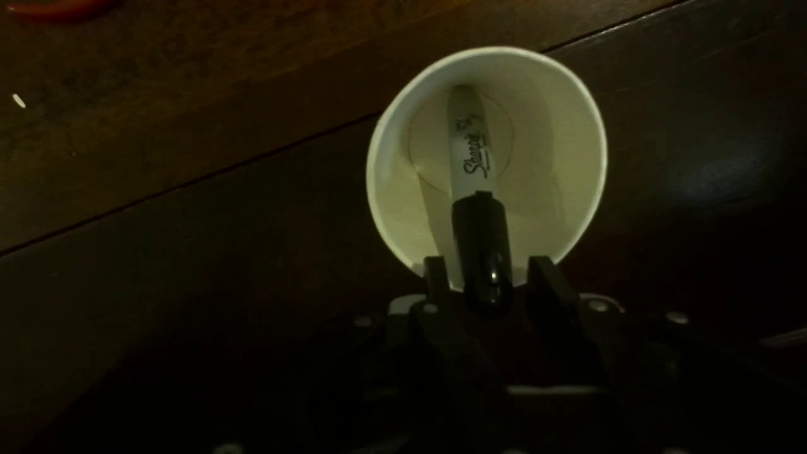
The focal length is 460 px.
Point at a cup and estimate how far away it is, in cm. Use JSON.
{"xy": [545, 122], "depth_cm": 20.4}
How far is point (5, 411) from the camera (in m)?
0.344
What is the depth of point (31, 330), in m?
0.321
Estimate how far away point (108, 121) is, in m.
0.275
